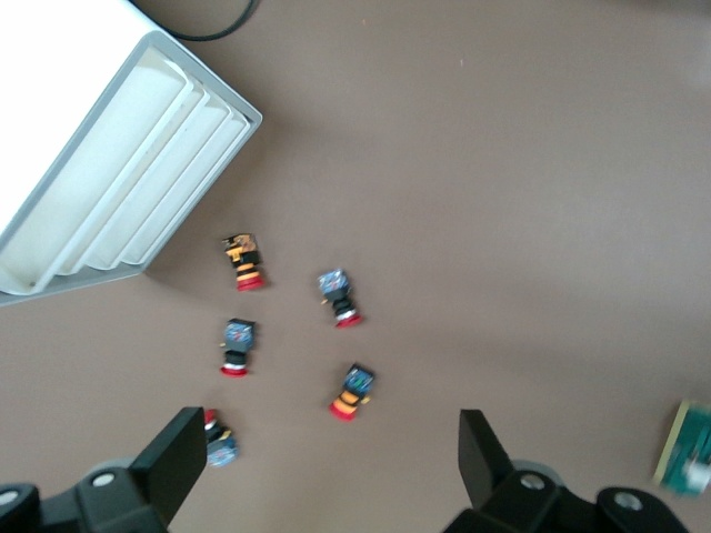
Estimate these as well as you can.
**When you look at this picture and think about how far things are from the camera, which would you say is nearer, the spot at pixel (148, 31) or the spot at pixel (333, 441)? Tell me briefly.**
The nearer one is the spot at pixel (148, 31).

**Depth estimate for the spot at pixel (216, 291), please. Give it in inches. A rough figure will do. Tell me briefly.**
That's 24 inches.

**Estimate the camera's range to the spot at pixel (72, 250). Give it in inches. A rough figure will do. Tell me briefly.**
17 inches.

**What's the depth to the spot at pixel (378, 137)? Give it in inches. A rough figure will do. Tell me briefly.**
I'd estimate 23 inches.

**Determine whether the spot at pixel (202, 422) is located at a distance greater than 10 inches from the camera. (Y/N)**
N

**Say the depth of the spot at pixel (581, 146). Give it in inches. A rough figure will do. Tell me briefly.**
I'd say 22 inches.

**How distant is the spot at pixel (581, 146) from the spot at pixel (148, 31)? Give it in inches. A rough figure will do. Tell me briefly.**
I get 20 inches.

